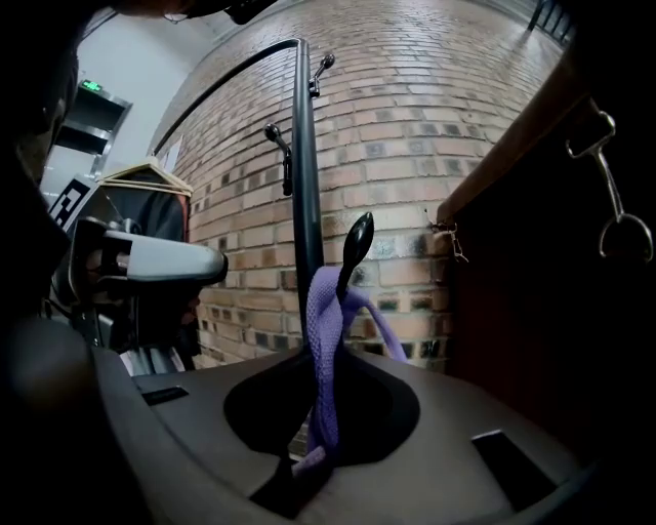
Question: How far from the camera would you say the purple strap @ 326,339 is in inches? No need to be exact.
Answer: ~4in

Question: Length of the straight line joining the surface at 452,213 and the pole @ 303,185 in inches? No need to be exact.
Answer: ~7in

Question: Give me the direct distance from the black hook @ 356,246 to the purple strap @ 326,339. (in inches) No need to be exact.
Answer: ~3in

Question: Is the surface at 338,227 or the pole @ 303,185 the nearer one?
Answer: the pole @ 303,185

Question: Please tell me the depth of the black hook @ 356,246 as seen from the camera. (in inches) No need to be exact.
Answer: ~4in

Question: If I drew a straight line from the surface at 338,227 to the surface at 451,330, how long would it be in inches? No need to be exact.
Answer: ~14in

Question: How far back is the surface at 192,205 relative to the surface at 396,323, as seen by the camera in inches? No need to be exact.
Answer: ~8in

